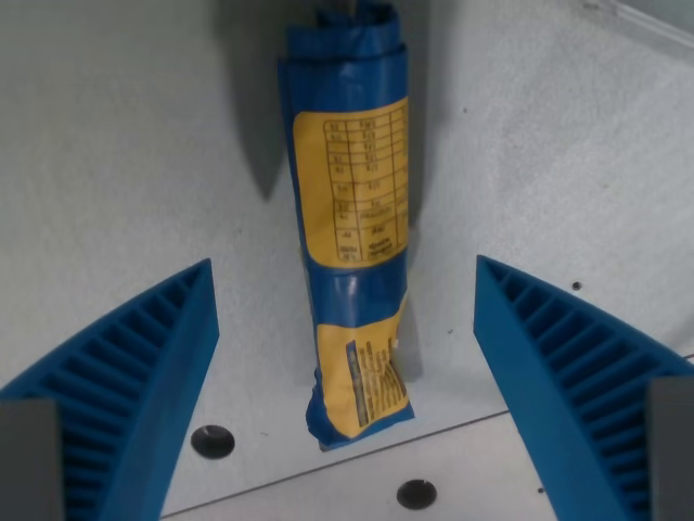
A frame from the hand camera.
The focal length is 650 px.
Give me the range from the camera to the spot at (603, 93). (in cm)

21.6 centimetres

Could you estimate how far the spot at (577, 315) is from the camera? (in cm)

11.7 centimetres

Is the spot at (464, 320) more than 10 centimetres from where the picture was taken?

Yes

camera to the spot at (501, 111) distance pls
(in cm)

21.7 centimetres

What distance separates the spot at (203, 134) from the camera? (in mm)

216 millimetres

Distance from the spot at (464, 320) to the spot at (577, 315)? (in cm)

13.9 centimetres

